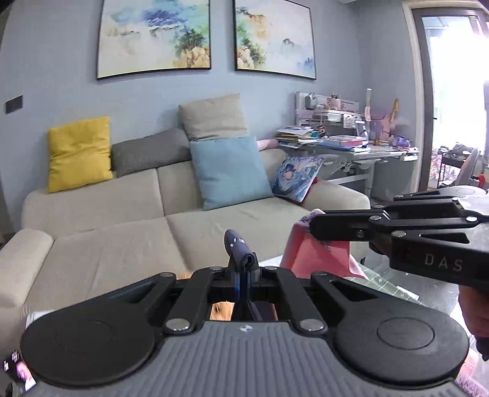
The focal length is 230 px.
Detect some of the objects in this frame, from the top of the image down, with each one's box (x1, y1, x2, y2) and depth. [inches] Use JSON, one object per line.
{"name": "framed landscape painting", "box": [234, 0, 316, 79], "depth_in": 56.1}
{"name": "framed landscape painting", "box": [97, 0, 211, 79], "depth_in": 40.8}
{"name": "beige pillow", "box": [179, 94, 248, 141], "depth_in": 56.0}
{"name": "yellow pillow", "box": [48, 117, 113, 193], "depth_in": 41.2}
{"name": "book stack", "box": [275, 126, 322, 149], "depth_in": 61.7}
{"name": "dark gray pillow", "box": [111, 128, 191, 177], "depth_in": 50.8}
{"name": "book stack", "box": [318, 135, 371, 152], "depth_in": 48.8}
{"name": "light blue pillow", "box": [189, 136, 273, 210], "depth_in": 51.1}
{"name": "white desk", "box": [299, 145, 418, 197], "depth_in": 56.0}
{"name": "blue floral pillow", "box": [272, 156, 324, 203], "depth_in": 51.9}
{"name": "beige sofa", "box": [0, 161, 370, 354], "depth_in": 34.1}

